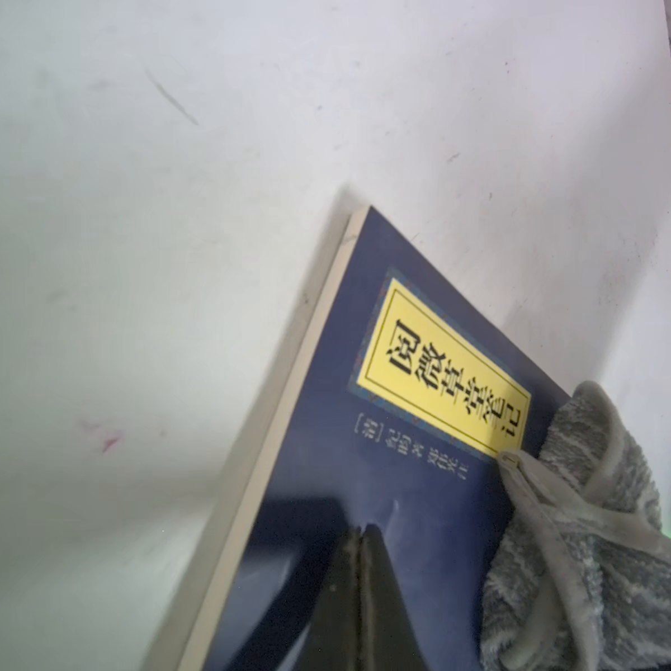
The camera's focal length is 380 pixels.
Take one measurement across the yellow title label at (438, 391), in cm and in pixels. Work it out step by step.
True size ≈ 3.1 cm
Edge pixels: (423, 420), (467, 341)
Apparent size = √((467 − 423)² + (420 − 341)²) = 90 px
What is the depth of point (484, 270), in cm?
15.0
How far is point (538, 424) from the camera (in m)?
0.16
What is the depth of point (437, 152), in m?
0.13
